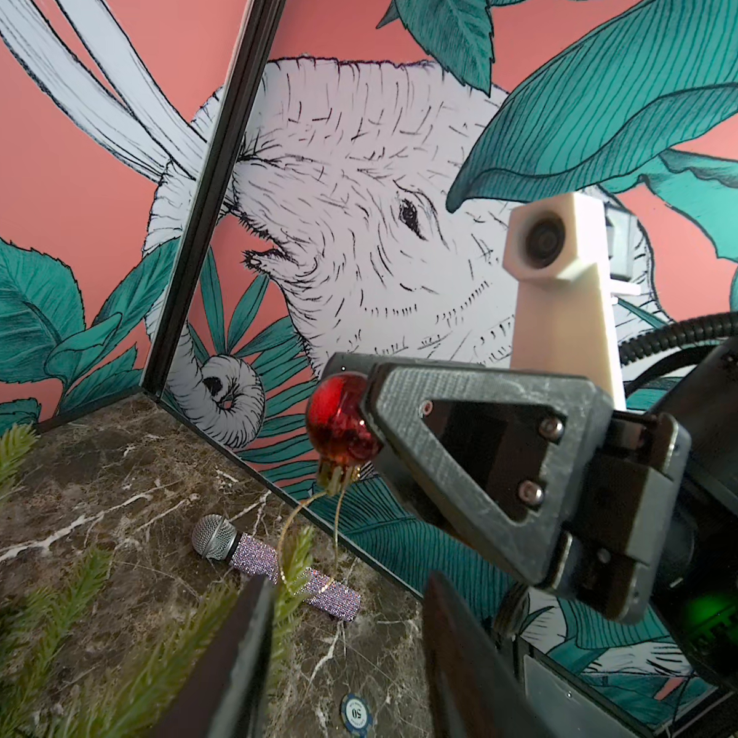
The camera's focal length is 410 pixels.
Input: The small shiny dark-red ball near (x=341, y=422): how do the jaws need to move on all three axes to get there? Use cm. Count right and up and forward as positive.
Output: (-0.1, +2.1, +3.3)
